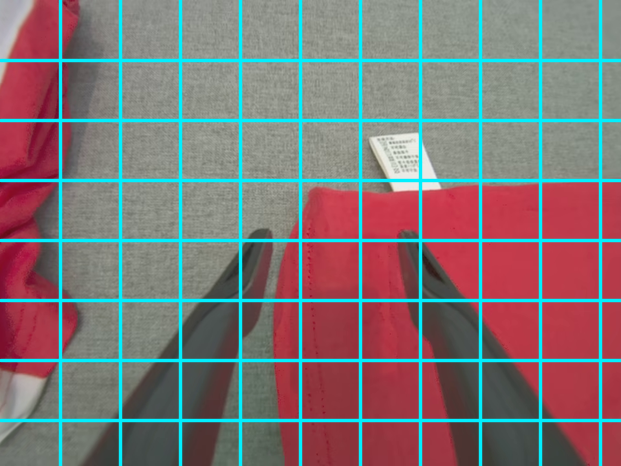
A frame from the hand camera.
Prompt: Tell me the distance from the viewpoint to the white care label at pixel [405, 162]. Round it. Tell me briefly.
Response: 6 inches from the camera.

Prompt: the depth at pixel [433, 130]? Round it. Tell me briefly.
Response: About 6 inches from the camera.

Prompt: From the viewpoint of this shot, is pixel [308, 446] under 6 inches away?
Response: yes

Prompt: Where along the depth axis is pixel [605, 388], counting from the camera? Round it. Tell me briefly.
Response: The camera is 5 inches from pixel [605, 388].

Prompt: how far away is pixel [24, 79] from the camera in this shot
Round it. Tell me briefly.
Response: About 5 inches from the camera.

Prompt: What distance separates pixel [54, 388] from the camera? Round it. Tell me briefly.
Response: 5 inches from the camera.

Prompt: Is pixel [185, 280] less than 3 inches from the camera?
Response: no

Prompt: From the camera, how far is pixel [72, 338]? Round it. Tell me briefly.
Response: About 5 inches from the camera.

